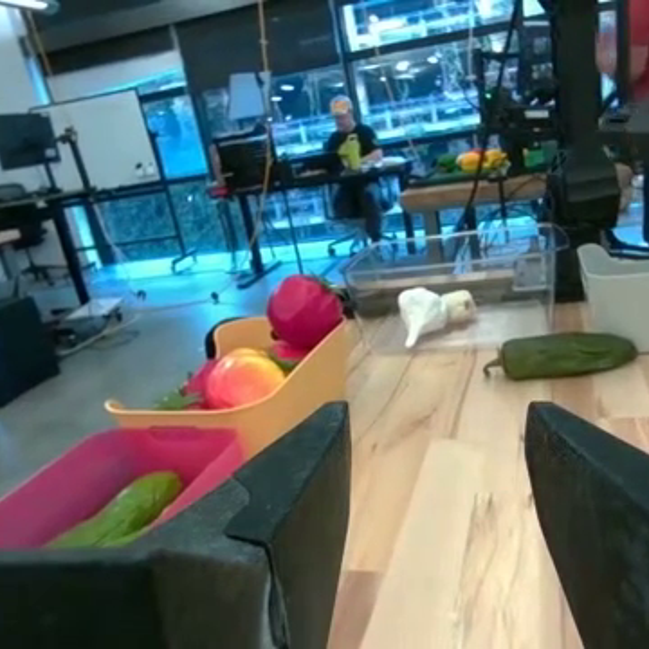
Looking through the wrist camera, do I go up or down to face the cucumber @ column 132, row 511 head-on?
Down.
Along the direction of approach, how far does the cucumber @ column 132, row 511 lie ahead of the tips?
21.1 cm.
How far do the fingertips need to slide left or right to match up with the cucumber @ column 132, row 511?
Left: 17.1 cm.
